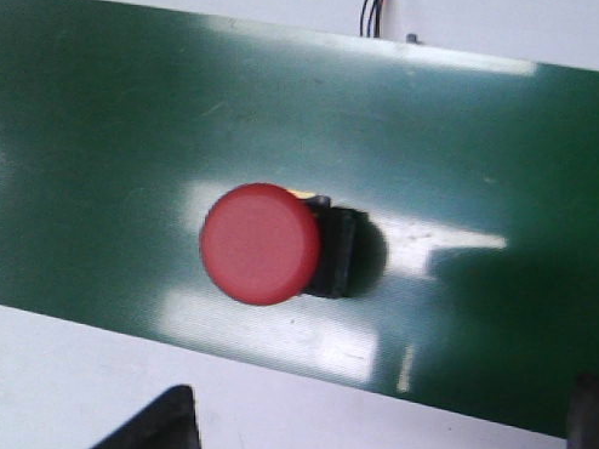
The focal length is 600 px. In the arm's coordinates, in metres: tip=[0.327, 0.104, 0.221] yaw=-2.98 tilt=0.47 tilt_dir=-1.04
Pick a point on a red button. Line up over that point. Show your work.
Red button: at (260, 233)
Going straight down, the gripper lands at: (451, 363)
Error right in the picture: about -0.051 m
Error up in the picture: about 0.047 m
Picture right, in the arm's axes = (cos(yaw), sin(yaw)) = (cos(-2.98), sin(-2.98)) = (-0.987, -0.161)
Picture up, in the arm's axes = (-sin(yaw), cos(yaw)) = (0.161, -0.987)
Move = error right * picture right + error up * picture up = -0.051 * (-0.987, -0.161) + 0.047 * (0.161, -0.987) = (0.058, -0.038) m
Goal = tip + move = (0.327, 0.104) + (0.058, -0.038) = (0.385, 0.066) m
Length of the move = sqrt(0.058^2 + (-0.038)^2) = 0.069 m
Lined up before the move (within 0.02 m)? 0.069 >= 0.02, so no
